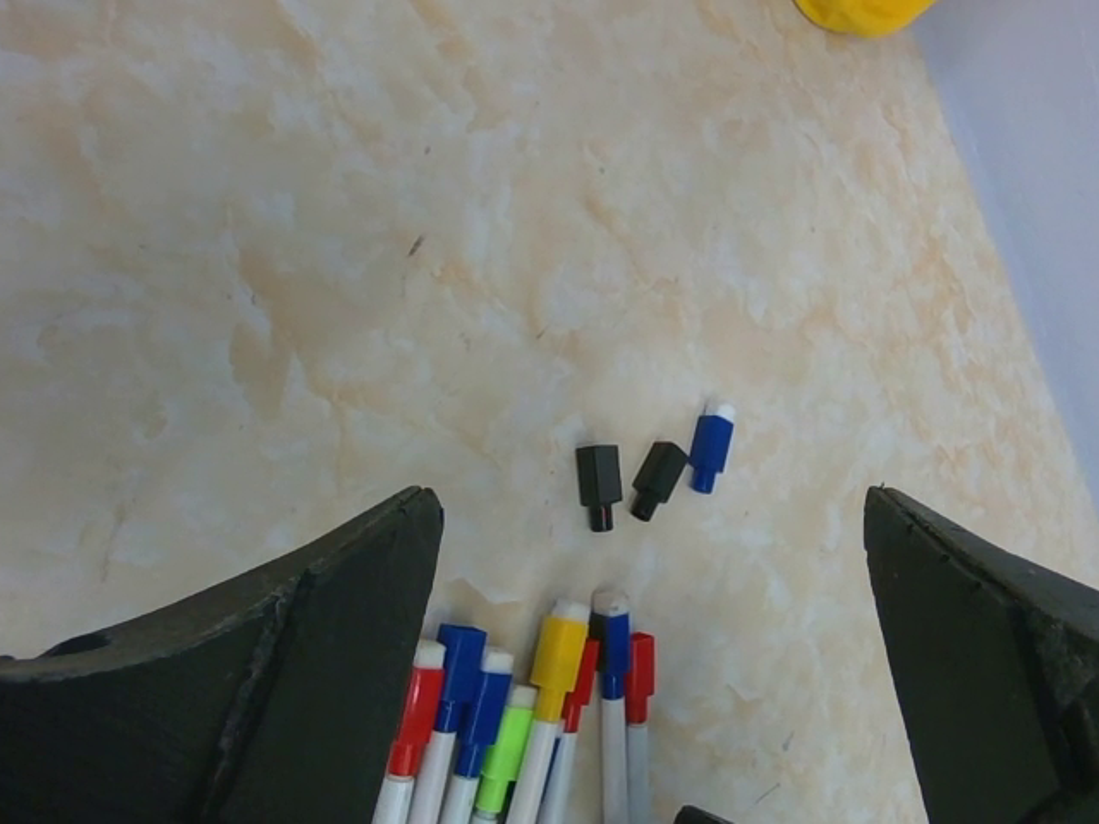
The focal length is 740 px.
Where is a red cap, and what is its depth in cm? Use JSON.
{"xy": [644, 644], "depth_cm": 29.5}
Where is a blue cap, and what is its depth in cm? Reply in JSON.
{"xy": [462, 639], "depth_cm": 24.2}
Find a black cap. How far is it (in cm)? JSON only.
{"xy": [665, 464], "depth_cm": 30.8}
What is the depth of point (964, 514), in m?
0.501
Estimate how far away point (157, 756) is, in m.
0.065
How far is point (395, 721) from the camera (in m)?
0.127
